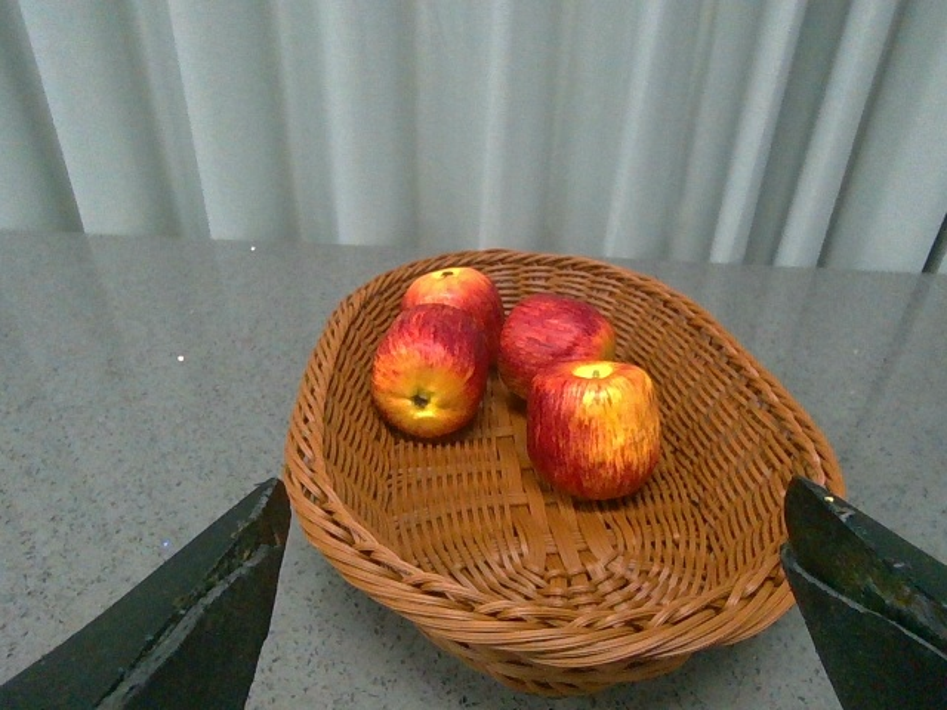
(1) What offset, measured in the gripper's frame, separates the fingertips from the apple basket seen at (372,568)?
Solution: 41mm left, then 80mm down, then 52mm forward
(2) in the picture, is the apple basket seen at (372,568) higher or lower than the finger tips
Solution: lower
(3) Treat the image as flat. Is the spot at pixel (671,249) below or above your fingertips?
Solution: above
